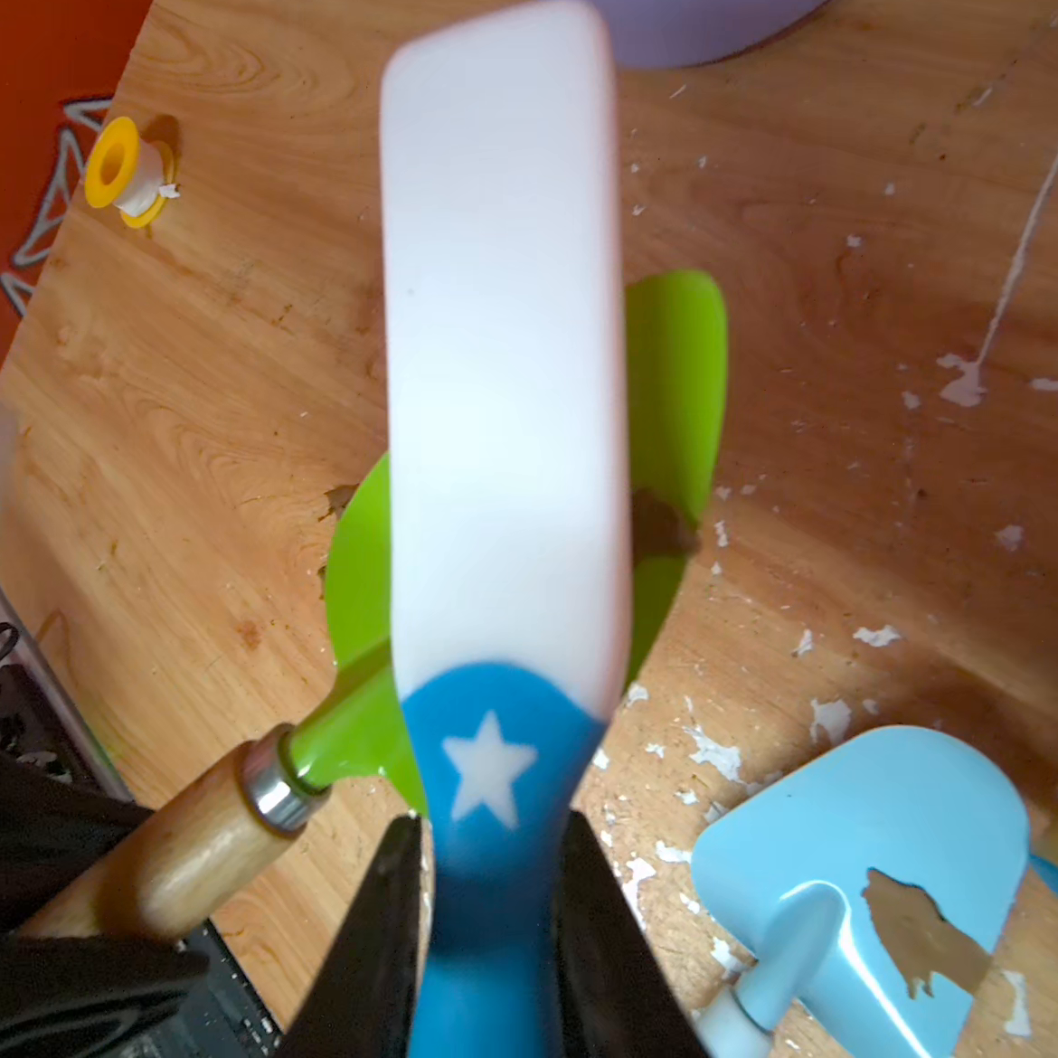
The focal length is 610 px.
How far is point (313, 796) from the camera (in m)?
0.126
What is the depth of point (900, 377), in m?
0.193
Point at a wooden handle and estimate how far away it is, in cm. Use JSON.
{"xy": [203, 845], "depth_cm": 12.0}
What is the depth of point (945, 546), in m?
0.182
